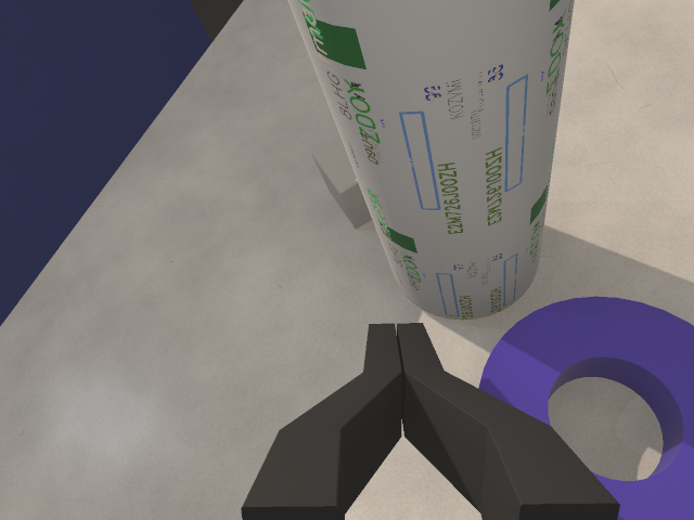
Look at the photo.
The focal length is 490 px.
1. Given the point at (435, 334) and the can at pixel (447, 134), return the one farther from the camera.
The point at (435, 334).
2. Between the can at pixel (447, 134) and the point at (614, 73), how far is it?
161 mm.
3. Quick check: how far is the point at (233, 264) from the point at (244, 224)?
21 mm.
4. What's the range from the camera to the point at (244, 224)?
223 mm.
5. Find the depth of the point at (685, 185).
177 mm.
